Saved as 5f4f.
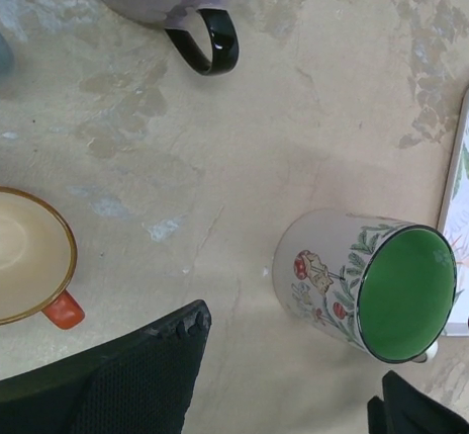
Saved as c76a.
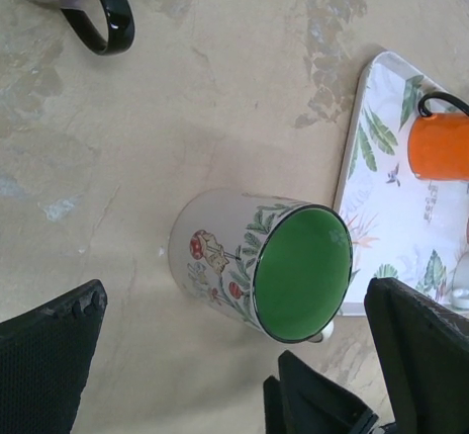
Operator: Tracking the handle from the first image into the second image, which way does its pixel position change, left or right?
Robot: Left
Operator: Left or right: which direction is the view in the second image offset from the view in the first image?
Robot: Right
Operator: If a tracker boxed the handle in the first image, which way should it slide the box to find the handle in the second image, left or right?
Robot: Left
